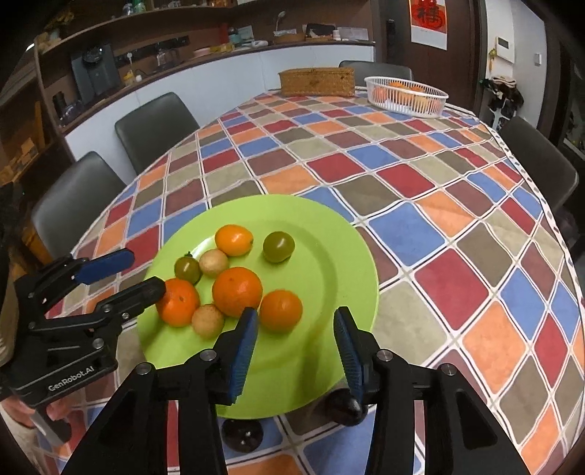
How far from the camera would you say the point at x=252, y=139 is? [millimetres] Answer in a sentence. The range from the camera to the point at x=252, y=139 is 408 mm.
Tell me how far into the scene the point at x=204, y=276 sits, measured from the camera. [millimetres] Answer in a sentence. The estimated depth of the point at x=204, y=276 from the camera is 203 mm.
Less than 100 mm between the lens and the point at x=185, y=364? Yep
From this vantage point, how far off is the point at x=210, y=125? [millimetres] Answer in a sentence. The distance between the lens and the point at x=210, y=125 is 536 mm.
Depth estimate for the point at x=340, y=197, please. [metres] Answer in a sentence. The camera sees the point at x=340, y=197 at a depth of 0.259 m.
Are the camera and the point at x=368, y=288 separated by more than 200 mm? Nope
